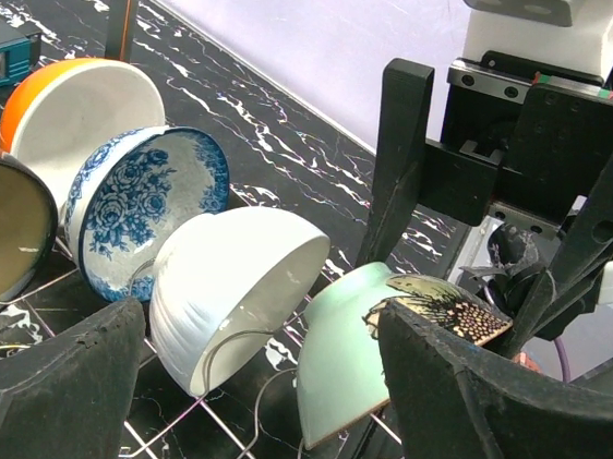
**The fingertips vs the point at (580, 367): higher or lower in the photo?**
In the photo, the fingertips appear higher than the point at (580, 367).

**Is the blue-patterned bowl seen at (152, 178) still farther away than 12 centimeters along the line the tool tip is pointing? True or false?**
true

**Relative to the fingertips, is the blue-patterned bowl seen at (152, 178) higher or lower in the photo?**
The blue-patterned bowl seen at (152, 178) is higher in the photo.

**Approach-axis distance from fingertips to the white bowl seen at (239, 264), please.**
Along the tool axis, the white bowl seen at (239, 264) sits beyond the tool tip by 6 centimeters.

